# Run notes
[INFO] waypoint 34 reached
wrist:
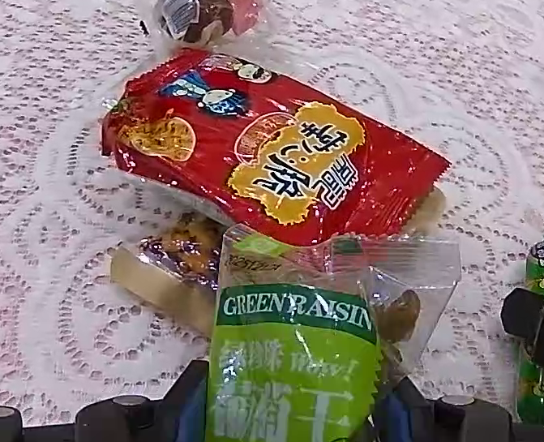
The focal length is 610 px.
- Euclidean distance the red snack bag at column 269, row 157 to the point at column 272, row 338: 3.5 in
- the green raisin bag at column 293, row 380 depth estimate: 5.0 in
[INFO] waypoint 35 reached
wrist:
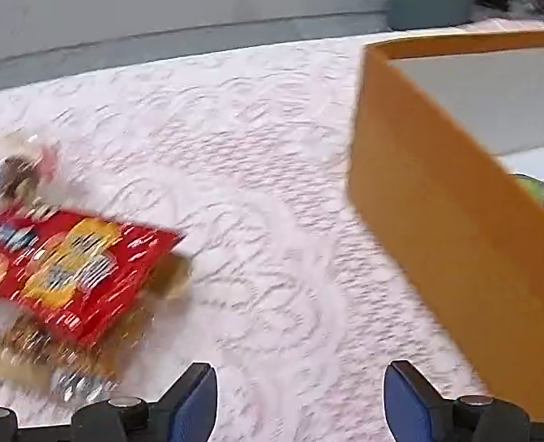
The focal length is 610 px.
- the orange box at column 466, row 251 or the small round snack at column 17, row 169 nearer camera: The orange box
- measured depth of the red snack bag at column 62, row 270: 11.6 in
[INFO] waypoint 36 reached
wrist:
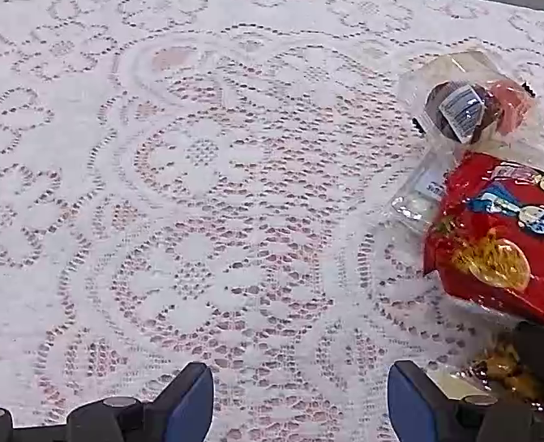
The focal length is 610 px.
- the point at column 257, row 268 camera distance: 9.4 in
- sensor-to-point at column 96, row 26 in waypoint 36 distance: 14.2 in
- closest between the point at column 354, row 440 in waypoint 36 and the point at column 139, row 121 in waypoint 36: The point at column 354, row 440 in waypoint 36
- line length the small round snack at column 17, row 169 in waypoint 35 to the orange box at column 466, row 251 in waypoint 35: 10.8 in
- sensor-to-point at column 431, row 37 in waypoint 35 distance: 14.1 in
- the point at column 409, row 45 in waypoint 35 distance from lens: 14.0 in
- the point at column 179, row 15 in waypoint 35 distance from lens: 61.1 in
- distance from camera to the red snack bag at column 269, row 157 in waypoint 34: 8.1 in
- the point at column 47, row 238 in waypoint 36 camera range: 9.6 in
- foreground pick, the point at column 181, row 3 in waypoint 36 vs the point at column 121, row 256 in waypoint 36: The point at column 121, row 256 in waypoint 36
